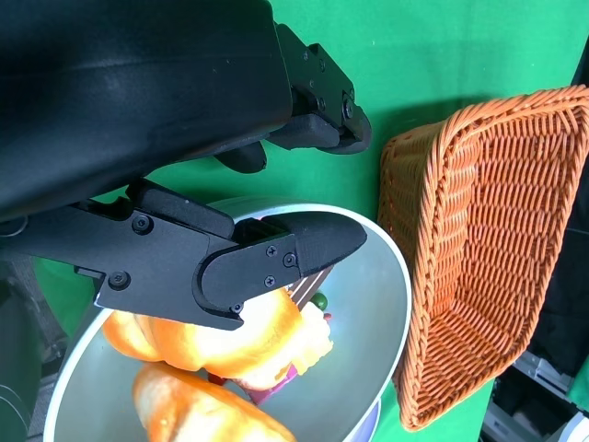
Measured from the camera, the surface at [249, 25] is 8.4 cm away.
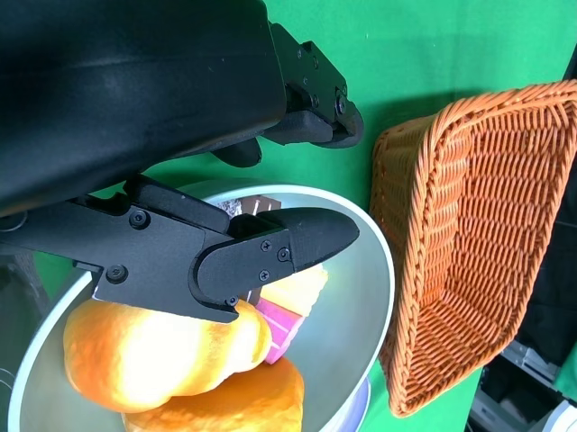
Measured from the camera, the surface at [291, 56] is 12.9 cm away.
